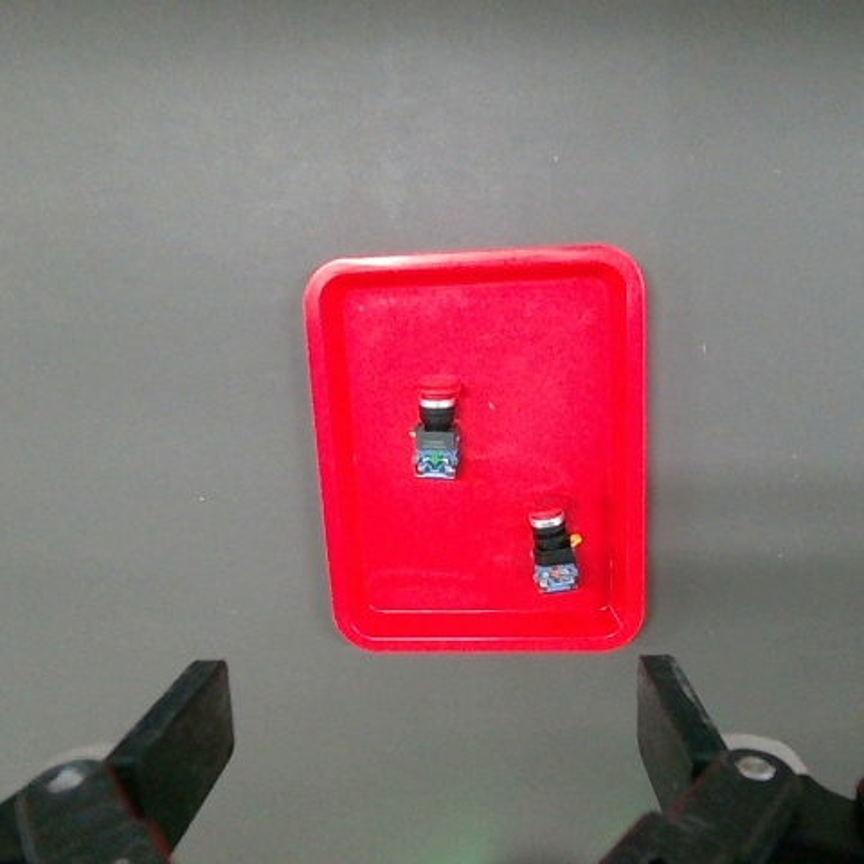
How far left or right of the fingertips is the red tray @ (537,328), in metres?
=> Probably 0.055 metres right.
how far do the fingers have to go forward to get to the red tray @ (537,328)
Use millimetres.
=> Roughly 411 millimetres.
